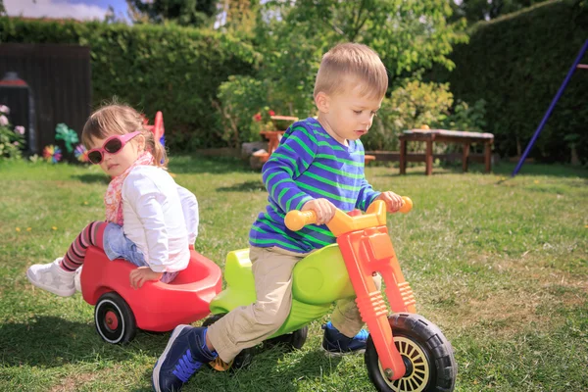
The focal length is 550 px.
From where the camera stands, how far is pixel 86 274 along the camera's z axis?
2.71 meters

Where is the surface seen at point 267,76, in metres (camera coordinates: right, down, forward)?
(-0.52, -2.29, 10.51)

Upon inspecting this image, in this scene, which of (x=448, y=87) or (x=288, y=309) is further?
(x=448, y=87)

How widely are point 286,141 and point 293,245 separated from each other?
405 millimetres

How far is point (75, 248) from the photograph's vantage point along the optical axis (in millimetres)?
2742

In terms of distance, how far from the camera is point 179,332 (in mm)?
2242

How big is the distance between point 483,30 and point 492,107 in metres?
1.74

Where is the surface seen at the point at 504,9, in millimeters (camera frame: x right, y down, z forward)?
(10664, -9471, 27750)

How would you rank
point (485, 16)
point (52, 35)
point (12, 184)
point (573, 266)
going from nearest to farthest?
1. point (573, 266)
2. point (12, 184)
3. point (52, 35)
4. point (485, 16)

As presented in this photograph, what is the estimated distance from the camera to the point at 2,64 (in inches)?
404

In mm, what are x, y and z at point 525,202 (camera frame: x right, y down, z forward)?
(2499, 69, 5898)

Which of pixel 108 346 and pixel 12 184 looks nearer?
pixel 108 346

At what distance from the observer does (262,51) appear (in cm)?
1038

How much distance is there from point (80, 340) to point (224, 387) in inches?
34.8

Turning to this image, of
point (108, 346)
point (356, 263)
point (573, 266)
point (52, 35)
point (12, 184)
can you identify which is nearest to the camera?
point (356, 263)

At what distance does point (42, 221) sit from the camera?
5016 millimetres

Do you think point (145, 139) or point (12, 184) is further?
point (12, 184)

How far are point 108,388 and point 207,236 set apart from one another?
2253 millimetres

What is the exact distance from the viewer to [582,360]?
2236mm

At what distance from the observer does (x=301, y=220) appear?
1711 millimetres

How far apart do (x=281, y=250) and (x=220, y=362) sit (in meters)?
0.56

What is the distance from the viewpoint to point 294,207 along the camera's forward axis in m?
1.87

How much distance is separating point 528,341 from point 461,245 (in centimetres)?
169
